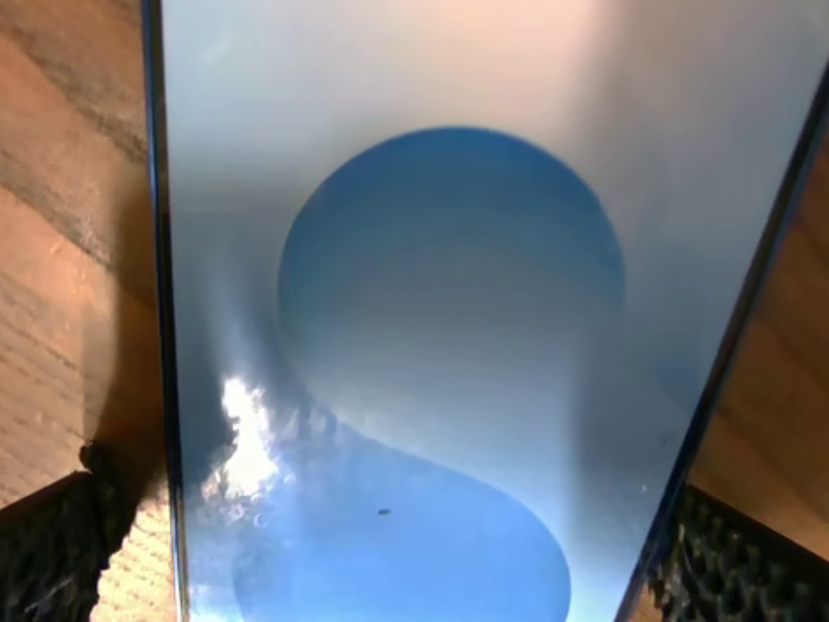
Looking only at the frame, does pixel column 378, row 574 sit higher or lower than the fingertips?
lower
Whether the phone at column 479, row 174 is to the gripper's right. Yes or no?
yes
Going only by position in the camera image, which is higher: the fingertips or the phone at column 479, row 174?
the phone at column 479, row 174
